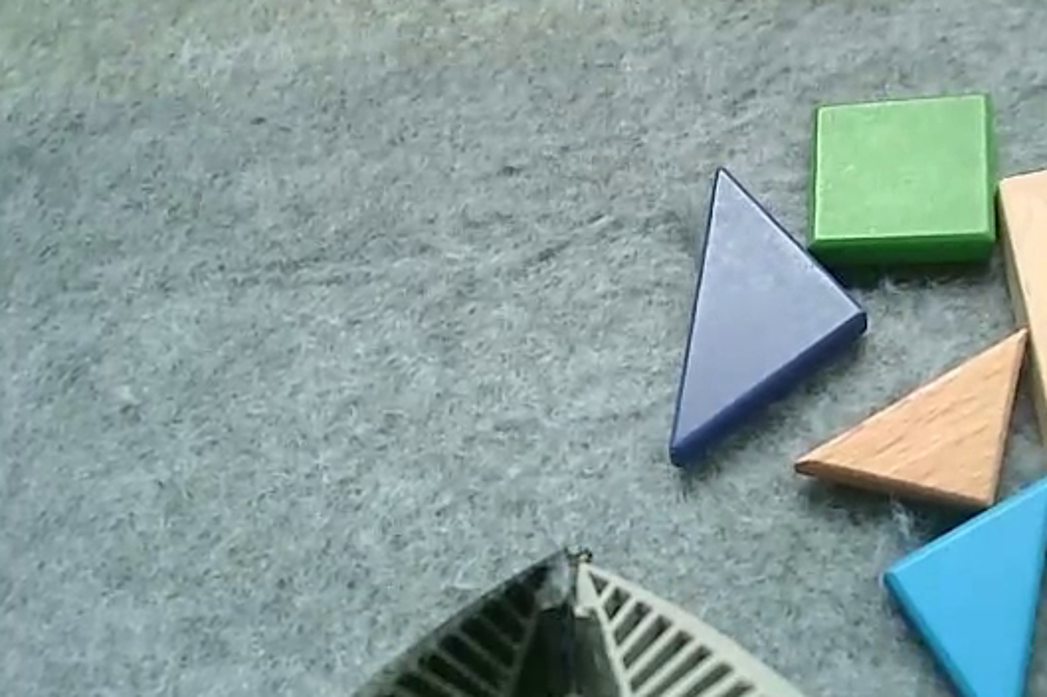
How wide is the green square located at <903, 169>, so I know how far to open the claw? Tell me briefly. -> 34 millimeters wide.
